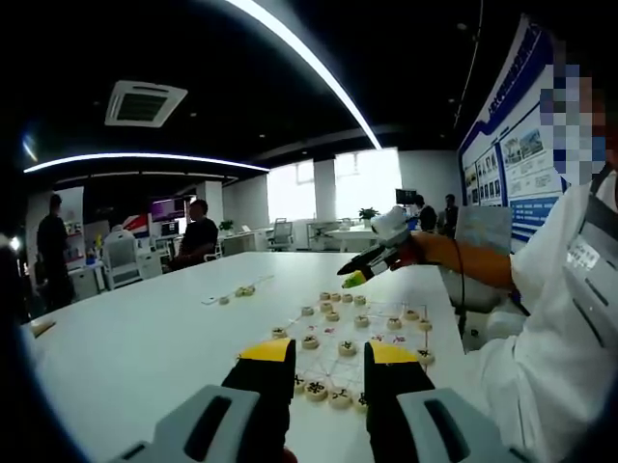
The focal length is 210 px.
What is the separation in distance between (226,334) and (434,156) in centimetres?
502.9

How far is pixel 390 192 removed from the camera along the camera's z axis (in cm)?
444.7

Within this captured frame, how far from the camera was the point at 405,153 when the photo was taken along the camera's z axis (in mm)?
4182

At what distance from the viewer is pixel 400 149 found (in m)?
4.201

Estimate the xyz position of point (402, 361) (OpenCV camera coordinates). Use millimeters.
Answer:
(39, 55, 85)

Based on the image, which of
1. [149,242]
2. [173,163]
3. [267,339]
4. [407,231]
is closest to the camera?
[267,339]

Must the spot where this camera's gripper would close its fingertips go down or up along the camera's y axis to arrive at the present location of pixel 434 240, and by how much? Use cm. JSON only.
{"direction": "up", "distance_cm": 7.0}

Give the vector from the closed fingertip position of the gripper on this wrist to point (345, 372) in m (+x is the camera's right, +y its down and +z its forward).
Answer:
(0.031, 0.113, 0.111)

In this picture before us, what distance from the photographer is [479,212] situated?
1152 mm

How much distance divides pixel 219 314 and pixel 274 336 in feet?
0.598

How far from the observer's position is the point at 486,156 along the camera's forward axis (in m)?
2.098

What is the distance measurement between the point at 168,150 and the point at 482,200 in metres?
6.060

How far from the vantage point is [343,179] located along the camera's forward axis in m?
4.877

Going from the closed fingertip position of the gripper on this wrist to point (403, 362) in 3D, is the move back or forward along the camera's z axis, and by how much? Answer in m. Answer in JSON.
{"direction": "back", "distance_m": 0.041}

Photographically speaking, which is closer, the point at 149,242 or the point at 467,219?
the point at 467,219

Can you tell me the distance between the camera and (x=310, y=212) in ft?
17.732

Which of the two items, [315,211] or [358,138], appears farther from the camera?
[315,211]

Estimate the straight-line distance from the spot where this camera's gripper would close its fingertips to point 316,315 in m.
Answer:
0.298

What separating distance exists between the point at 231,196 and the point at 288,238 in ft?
11.642

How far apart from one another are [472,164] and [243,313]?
13.392 ft

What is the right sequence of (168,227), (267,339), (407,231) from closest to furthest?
(267,339) → (407,231) → (168,227)

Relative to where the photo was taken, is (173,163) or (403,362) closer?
(403,362)

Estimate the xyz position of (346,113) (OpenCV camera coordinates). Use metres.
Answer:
(0.404, -2.427, 3.061)

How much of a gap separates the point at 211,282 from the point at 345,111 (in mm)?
3543

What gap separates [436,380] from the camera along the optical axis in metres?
0.187

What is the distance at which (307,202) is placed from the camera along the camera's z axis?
17.741ft

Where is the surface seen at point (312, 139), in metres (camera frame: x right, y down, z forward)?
(-0.249, -2.456, 4.110)
